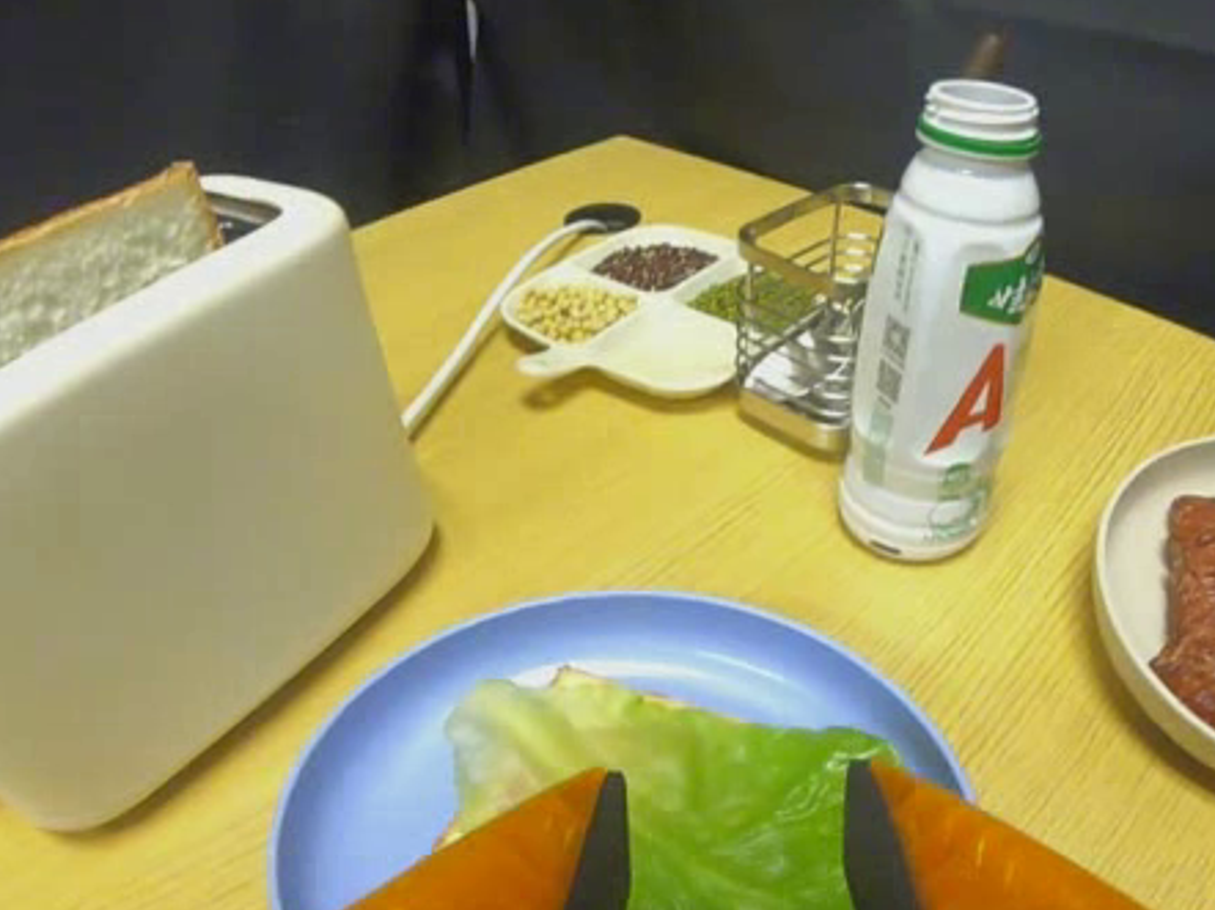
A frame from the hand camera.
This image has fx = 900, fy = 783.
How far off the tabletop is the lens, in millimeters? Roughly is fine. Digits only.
271

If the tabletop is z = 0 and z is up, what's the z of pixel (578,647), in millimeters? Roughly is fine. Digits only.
23

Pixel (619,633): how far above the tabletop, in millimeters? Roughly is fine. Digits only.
25

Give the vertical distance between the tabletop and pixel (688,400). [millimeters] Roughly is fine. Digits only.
0

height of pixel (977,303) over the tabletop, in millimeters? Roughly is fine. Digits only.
138

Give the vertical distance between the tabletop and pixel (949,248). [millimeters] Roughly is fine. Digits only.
158

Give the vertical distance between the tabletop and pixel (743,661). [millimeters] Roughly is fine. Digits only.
19

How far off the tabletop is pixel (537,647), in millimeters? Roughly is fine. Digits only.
25

